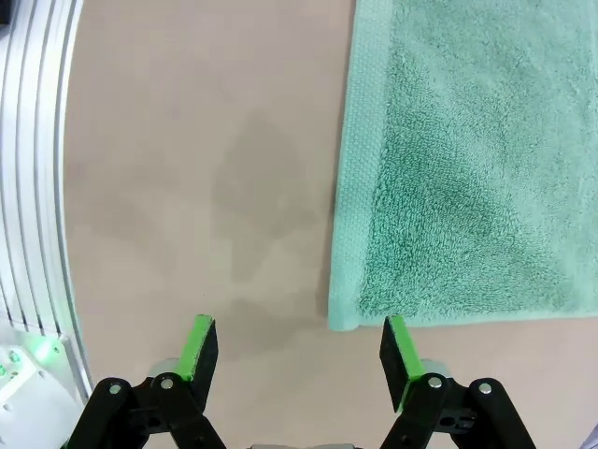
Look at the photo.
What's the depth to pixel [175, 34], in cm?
13.3cm.
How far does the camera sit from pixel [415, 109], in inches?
5.9in.
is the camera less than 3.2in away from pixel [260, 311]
No.
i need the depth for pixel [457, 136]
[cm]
15.5cm.
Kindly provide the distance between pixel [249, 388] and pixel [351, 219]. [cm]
12.0cm.
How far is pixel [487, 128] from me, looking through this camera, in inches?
6.1in.
